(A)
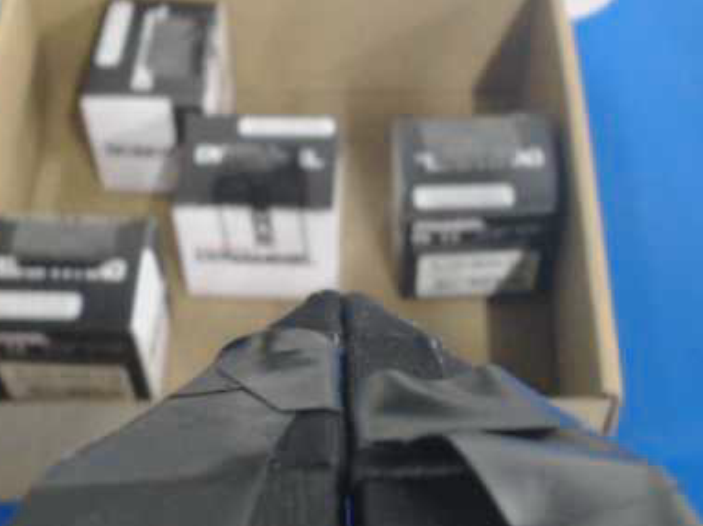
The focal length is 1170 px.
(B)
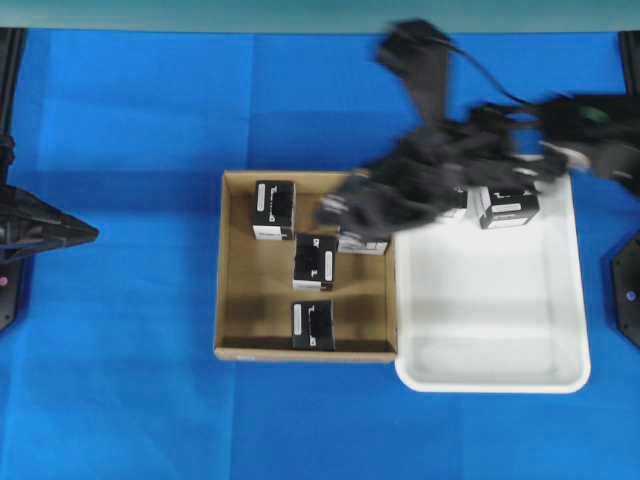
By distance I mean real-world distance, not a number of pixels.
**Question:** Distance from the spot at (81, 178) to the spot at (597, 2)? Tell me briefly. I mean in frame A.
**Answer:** ~219 mm

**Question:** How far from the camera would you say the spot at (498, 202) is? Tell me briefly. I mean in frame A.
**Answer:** Maybe 386 mm.

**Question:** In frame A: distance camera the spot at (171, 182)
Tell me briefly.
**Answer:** I'd say 447 mm.

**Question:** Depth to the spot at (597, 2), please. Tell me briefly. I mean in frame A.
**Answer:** Maybe 478 mm.

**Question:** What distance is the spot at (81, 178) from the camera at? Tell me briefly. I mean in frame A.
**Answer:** Roughly 457 mm.

